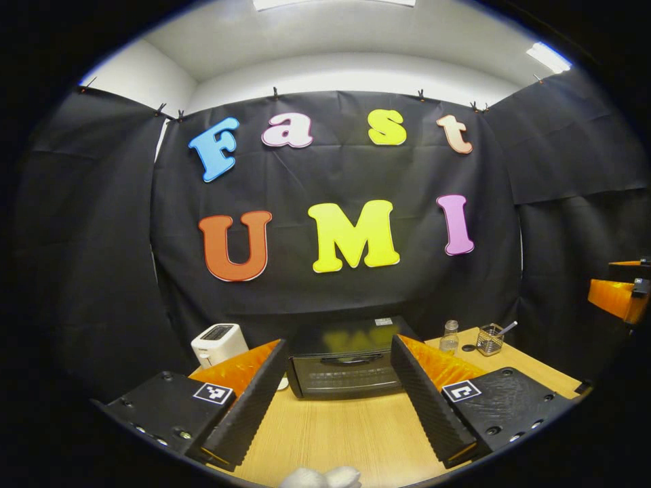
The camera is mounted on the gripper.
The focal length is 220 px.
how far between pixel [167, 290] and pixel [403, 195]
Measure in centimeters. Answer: around 103.7 centimeters
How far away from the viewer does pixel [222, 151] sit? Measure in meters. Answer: around 0.776 meters
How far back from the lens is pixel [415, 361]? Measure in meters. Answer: around 0.098 meters
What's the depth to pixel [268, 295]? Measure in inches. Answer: around 29.6 inches
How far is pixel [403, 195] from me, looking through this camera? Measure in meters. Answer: around 0.785 meters
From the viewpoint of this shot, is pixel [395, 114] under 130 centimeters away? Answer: yes
